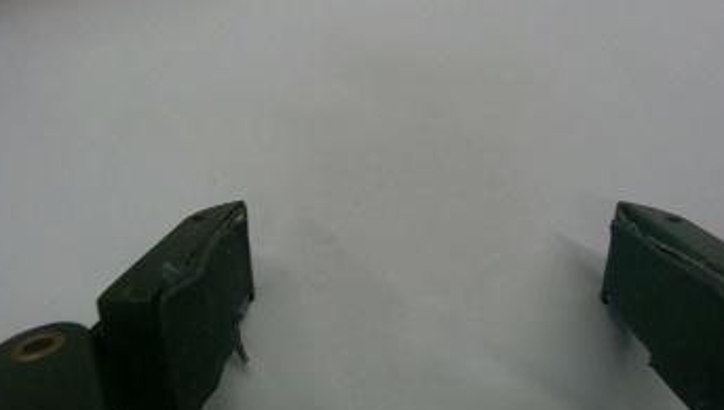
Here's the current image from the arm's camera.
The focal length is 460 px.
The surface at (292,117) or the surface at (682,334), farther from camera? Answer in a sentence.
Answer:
In this photo, of the surface at (292,117) and the surface at (682,334), the more distant one is the surface at (292,117).
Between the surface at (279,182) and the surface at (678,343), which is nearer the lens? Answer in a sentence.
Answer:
For the surface at (678,343) versus the surface at (279,182), closer to the camera is the surface at (678,343).
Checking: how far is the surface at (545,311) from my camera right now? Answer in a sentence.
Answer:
Measured from the camera, the surface at (545,311) is 4 inches away.
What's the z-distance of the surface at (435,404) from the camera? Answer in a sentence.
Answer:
The camera sees the surface at (435,404) at a depth of 4 inches.
